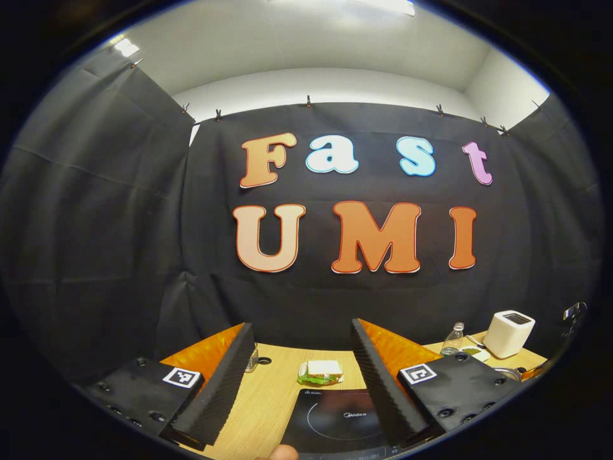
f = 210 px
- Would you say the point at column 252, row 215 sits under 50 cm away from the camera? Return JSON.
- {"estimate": false}
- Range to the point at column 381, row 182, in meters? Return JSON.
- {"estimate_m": 0.791}
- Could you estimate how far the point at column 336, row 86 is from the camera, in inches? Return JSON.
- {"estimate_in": 41.1}
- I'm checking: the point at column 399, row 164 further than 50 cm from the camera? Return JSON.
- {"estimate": true}
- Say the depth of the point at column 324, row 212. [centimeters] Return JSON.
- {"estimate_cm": 80.7}
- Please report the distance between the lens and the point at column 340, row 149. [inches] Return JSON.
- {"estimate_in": 33.6}
